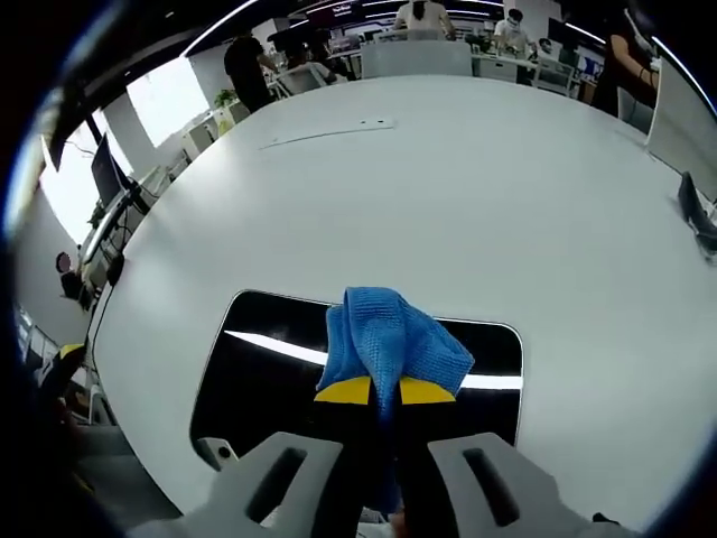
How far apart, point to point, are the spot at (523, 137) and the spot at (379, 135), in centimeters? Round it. 25 centimeters
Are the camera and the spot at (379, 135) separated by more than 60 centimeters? no
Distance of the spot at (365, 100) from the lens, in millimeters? 497 millimeters
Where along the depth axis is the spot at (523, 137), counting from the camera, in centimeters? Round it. 28 centimeters
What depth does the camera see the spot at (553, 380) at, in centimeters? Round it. 11 centimeters
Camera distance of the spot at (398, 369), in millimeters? 99 millimeters
